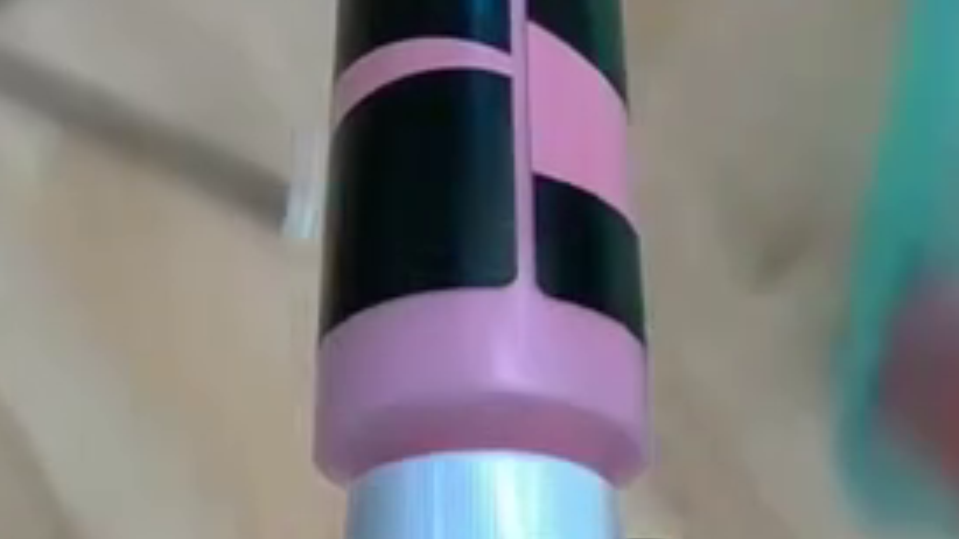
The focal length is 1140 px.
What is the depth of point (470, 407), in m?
0.099
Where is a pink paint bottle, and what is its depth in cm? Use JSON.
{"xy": [484, 414], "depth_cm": 9.9}
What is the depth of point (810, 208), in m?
0.317
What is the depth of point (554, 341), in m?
0.101
